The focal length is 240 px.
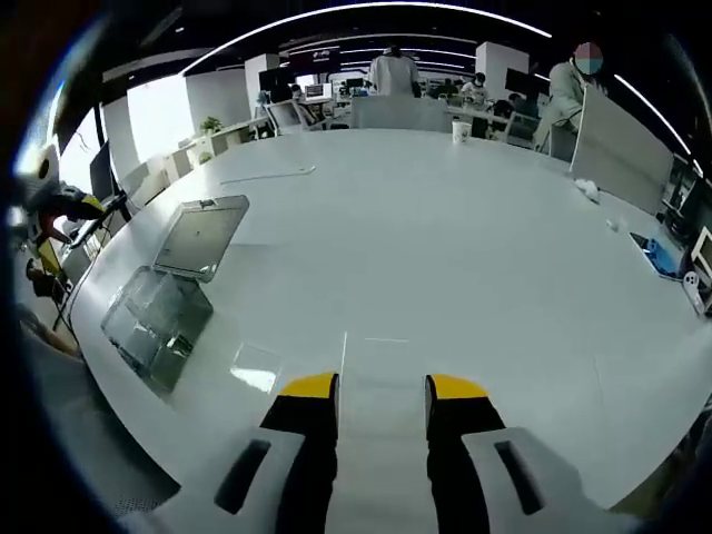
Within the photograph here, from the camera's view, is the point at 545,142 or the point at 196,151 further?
the point at 196,151

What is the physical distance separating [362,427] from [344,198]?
13.58 inches

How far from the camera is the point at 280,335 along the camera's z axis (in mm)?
197

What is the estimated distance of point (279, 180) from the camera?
0.487m

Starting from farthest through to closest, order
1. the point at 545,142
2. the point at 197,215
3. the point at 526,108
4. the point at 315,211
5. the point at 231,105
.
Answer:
the point at 231,105 → the point at 526,108 → the point at 545,142 → the point at 315,211 → the point at 197,215

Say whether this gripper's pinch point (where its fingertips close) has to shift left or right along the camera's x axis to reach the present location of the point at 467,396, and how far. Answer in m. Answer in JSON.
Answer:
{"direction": "right", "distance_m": 0.028}

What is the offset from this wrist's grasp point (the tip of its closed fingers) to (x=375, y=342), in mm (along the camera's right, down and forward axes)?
(-9, 5, 64)

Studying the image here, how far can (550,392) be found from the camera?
5.42 inches

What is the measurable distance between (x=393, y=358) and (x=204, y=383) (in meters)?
0.175

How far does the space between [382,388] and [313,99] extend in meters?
3.110

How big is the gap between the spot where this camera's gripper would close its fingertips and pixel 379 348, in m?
0.060

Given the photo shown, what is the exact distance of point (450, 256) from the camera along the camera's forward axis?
26.9 cm

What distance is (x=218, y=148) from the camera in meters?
2.988

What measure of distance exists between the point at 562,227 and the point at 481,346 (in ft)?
1.078

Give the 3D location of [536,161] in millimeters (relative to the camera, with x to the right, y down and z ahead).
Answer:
(628, -415, 664)

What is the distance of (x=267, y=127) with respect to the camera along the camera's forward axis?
3.341 metres

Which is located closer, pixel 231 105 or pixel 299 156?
pixel 299 156

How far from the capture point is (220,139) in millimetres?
2967

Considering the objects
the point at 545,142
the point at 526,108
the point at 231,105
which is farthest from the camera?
the point at 231,105

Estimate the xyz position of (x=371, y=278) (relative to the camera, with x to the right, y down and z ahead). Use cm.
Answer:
(-0.2, 0.9, 24.6)

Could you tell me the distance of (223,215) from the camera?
245mm

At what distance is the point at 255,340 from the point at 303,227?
0.185 m

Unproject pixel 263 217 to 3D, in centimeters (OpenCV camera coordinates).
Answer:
(-18.5, -8.9, 35.9)

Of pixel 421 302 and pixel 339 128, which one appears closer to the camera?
pixel 421 302

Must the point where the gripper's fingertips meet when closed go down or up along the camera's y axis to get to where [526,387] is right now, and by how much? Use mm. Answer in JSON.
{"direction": "down", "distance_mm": 42}

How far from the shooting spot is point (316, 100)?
2208mm
